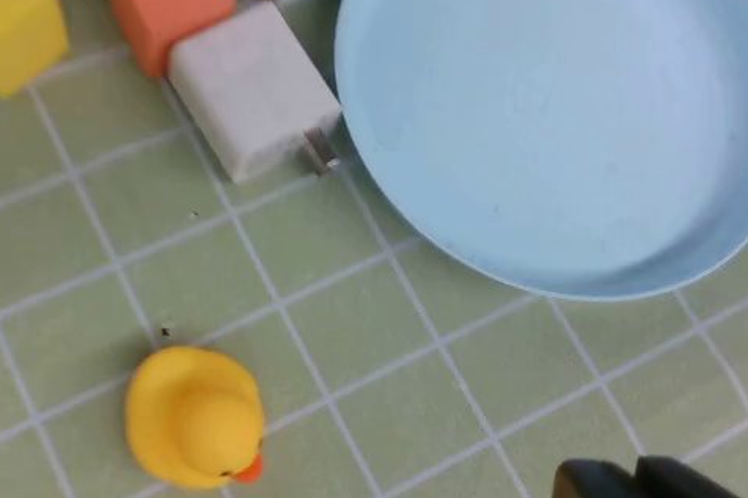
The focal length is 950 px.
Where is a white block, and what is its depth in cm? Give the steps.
Location: (242, 74)
Edges: (214, 27), (292, 152)
Apparent size = √((292 - 214)² + (152 - 27)²) = 147 px
Actual size ≈ 5.5 cm
Distance = focal length × actual size / apparent size = 950 × 5.5 / 147 = 35.5 cm
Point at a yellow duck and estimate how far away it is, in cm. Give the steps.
Location: (194, 407)
Edges: (195, 347), (195, 487)
Apparent size = 487 - 347 = 140 px
Actual size ≈ 4.7 cm
Distance = focal length × actual size / apparent size = 950 × 4.7 / 140 = 31.9 cm
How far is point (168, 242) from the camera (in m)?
0.354
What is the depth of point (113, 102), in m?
0.369
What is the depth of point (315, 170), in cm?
36.8
